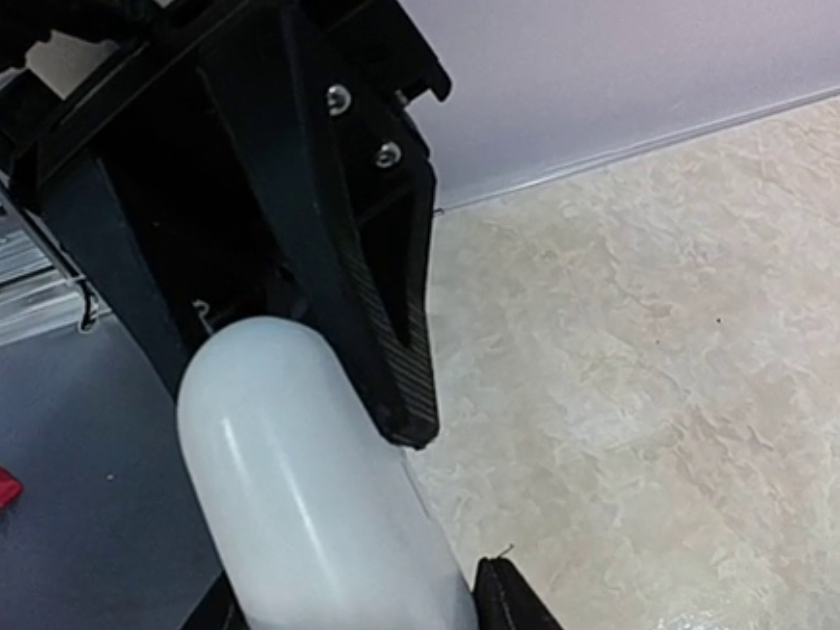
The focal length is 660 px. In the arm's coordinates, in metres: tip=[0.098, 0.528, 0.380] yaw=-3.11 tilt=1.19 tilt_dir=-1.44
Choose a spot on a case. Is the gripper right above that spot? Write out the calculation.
Case: pixel (318, 526)
Spot straight below the gripper: (366, 592)
Error right in the image ≈ 0.002 m
Error up in the image ≈ 0.002 m
Image right, in the arm's axes = (cos(yaw), sin(yaw)) = (cos(-3.11), sin(-3.11)) = (-1.000, -0.032)
Image up, in the arm's axes = (-sin(yaw), cos(yaw)) = (0.032, -1.000)
Move = error right × image right + error up × image up = 0.002 × (-1.000, -0.032) + 0.002 × (0.032, -1.000) = (-0.002, -0.002) m
New position = tip + move = (0.098, 0.528) + (-0.002, -0.002) = (0.096, 0.526) m
Length of the move = √((-0.002)² + (-0.002)²) = 0.003 m
Lined up (within 0.02 m)? 0.003 < 0.02, so yes
